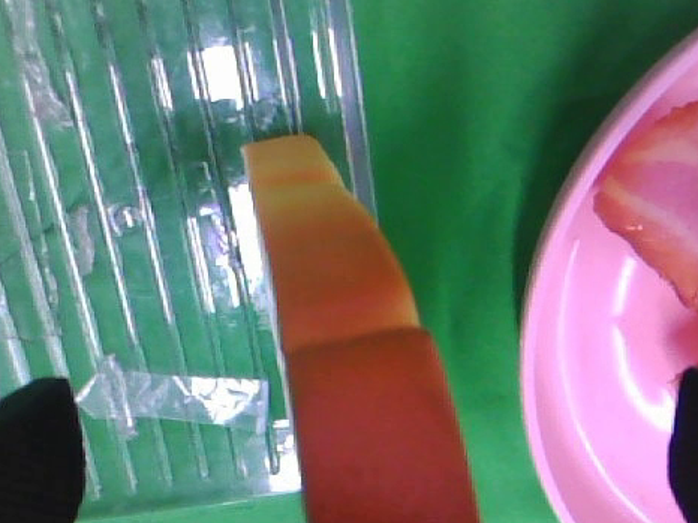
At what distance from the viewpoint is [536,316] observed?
181 mm

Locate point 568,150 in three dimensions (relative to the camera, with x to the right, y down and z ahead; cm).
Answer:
(5.9, -3.0, 19.8)

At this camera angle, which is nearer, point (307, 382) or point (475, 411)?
point (307, 382)

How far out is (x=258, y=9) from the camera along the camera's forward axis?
18.5 cm

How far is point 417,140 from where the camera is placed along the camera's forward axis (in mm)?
197

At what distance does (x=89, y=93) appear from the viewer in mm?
191

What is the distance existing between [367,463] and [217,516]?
0.168 metres

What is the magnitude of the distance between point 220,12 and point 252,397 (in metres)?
0.108

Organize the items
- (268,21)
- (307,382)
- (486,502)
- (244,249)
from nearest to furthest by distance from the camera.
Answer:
(307,382), (268,21), (244,249), (486,502)

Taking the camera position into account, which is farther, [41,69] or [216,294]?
[216,294]

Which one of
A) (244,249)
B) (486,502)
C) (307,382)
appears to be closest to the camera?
(307,382)

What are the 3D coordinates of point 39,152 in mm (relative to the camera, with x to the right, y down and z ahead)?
(-80, -29, 196)

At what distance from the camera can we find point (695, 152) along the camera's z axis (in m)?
0.180

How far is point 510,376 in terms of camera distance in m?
0.221

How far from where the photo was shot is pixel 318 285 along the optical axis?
0.106 m

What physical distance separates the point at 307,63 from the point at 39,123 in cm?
7.1

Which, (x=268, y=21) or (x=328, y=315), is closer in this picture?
(x=328, y=315)

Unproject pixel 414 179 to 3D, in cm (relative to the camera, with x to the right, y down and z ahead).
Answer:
(1.8, -2.2, 20.0)

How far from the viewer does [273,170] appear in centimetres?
16.2

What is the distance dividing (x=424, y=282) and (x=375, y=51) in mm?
66

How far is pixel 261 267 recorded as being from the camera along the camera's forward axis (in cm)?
20.8

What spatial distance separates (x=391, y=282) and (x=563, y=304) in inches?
4.10

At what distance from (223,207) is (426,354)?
120mm
